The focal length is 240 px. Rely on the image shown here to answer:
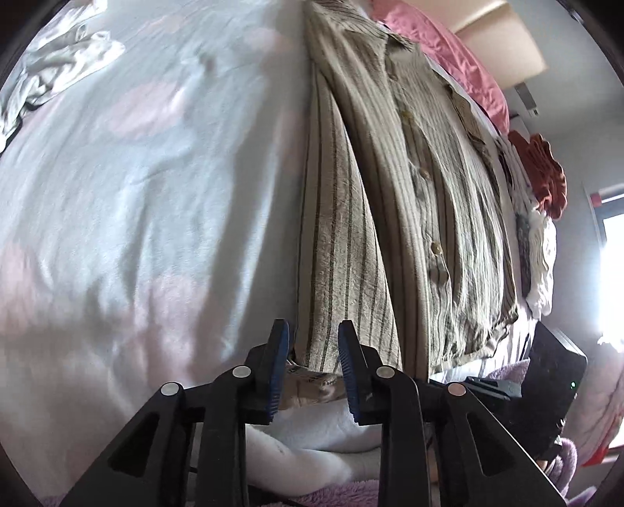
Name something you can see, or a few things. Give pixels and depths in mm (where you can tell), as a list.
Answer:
- pale bed sheet [137,195]: 128 mm
- pink blanket [441,51]
- bright window [612,273]
- red cloth [542,172]
- crumpled white garment [51,74]

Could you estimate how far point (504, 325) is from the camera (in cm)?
33.7

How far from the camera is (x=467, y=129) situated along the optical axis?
0.40 meters

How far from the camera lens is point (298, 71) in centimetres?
20.7

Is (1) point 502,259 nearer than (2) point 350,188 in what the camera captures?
No

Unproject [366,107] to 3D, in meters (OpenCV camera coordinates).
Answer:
(0.060, -0.170, 0.213)

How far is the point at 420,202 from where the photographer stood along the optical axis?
24.8 cm

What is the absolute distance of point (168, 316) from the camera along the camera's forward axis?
5.12 inches

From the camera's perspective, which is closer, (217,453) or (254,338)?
(217,453)

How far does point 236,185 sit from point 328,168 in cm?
6.9

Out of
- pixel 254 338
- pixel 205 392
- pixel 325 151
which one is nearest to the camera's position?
pixel 205 392

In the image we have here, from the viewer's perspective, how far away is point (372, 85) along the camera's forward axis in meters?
0.24

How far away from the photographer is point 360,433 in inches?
7.15

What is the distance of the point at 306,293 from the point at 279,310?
0.03 meters

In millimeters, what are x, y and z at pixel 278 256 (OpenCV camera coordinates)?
(-22, -8, 167)

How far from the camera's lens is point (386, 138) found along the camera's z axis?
0.22 meters

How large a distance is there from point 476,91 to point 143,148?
1029 millimetres

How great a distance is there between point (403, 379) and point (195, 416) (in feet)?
0.23
